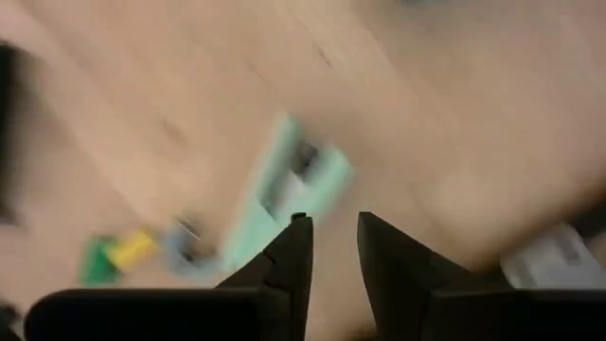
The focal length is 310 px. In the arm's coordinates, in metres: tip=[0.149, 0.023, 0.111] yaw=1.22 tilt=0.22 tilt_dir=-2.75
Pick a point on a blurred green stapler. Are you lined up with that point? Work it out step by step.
Blurred green stapler: at (283, 193)
Going straight down, the gripper lands at: (343, 166)
Error right in the picture ≈ -0.044 m
Error up in the picture ≈ -0.022 m
Picture right, in the arm's axes = (cos(yaw), sin(yaw)) = (cos(1.22), sin(1.22)) = (0.344, 0.939)
Picture up, in the arm's axes = (-sin(yaw), cos(yaw)) = (-0.939, 0.344)
Move = error right · picture right + error up · picture up = -0.044 · (0.344, 0.939) + (-0.022) · (-0.939, 0.344) = (0.006, -0.049) m
New position = tip + move = (0.149, 0.023) + (0.006, -0.049) = (0.155, -0.026) m
Distance to move = √(0.006² + (-0.049)²) = 0.049 m
Lined up (within 0.02 m)? 0.049 ≥ 0.02, so no
